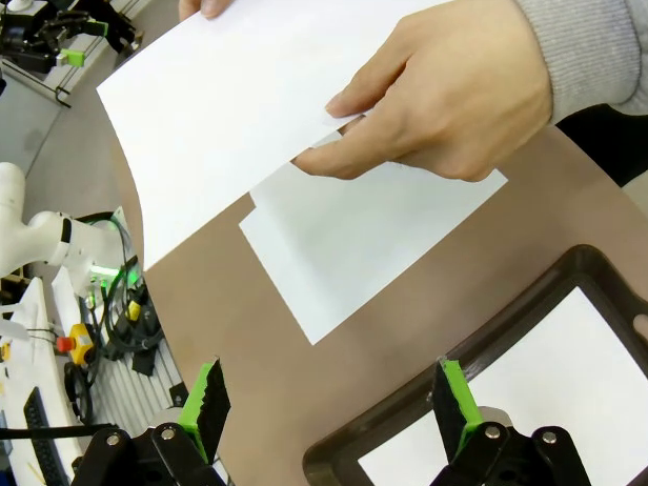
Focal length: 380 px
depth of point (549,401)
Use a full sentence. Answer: The distance between the camera and point (549,401) comes out to 12.0 in.
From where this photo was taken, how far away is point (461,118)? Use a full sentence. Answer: Seen from the camera, point (461,118) lies at a depth of 6.0 in.
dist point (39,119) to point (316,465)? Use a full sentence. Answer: Taking depth into account, point (39,119) and point (316,465) are 174.6 in apart.
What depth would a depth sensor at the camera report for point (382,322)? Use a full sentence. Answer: The camera is separated from point (382,322) by 16.0 in.
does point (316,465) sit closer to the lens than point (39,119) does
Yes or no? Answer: yes
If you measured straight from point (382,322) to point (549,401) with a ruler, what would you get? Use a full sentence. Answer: The Euclidean distance from point (382,322) to point (549,401) measures 7.9 in.
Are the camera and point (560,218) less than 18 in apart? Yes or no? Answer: yes
